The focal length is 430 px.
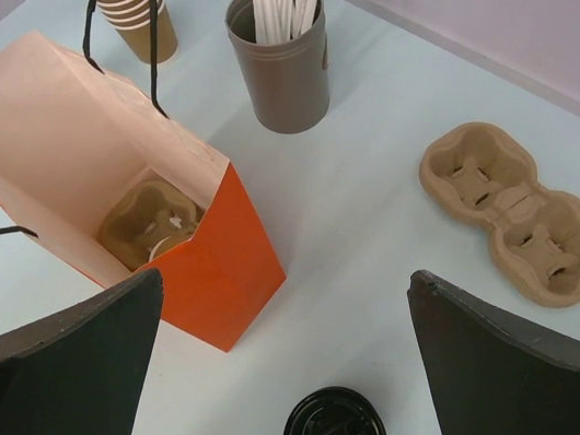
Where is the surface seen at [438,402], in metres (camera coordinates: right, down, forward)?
(0.043, 0.053, 0.121)

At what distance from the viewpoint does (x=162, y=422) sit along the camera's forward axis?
0.452m

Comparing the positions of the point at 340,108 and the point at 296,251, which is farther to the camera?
the point at 340,108

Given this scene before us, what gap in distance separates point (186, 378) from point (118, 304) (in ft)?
1.296

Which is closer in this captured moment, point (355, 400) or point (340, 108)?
point (355, 400)

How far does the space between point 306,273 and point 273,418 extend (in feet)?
0.526

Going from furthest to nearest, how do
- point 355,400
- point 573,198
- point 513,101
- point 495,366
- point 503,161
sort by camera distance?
point 513,101 → point 503,161 → point 573,198 → point 355,400 → point 495,366

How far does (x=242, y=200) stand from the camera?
29.5 cm

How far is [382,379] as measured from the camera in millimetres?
442

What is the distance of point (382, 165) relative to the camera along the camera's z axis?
544mm

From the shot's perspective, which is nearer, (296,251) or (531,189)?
(531,189)

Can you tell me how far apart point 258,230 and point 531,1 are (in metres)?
0.436

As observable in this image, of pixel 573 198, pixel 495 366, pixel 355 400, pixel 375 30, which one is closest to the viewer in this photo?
pixel 495 366

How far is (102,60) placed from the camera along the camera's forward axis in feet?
2.235

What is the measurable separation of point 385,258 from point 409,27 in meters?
0.367

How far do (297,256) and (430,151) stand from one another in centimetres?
19.2

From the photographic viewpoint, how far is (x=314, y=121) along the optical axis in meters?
0.575

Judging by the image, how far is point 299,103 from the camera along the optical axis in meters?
0.531

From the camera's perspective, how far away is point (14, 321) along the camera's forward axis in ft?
1.712

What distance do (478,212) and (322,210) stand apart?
0.179 meters

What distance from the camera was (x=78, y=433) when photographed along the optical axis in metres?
0.089

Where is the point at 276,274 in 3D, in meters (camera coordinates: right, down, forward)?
(-0.015, 0.062, 0.457)

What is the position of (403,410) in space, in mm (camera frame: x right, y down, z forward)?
(115, 196, 427)
